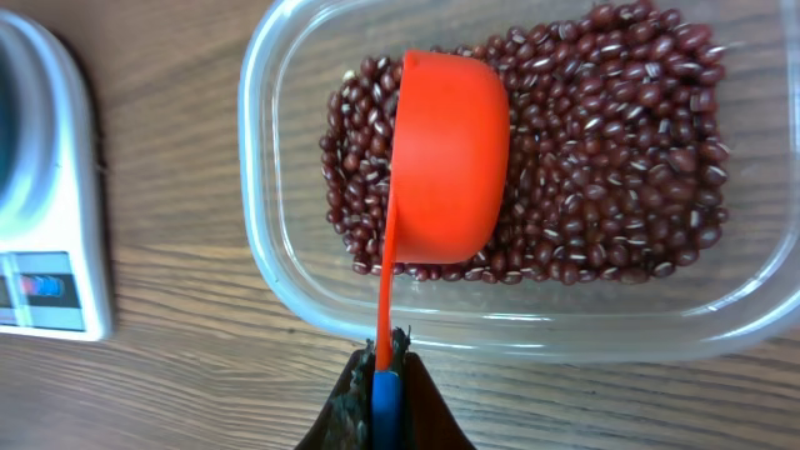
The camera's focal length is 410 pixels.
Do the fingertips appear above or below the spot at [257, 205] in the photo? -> Below.
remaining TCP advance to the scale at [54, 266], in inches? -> 6.1
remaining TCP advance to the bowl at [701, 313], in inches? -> 2.2
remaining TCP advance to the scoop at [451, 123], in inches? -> 1.1
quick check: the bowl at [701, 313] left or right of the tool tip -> right
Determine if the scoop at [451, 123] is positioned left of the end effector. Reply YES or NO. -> NO.
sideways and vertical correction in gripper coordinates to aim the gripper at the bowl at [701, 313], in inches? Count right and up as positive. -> (4.6, -1.0)
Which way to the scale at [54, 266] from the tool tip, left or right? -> left
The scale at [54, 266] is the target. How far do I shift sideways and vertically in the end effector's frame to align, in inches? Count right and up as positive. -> (-8.9, -2.6)
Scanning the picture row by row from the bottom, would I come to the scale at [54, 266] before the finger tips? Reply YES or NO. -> NO.
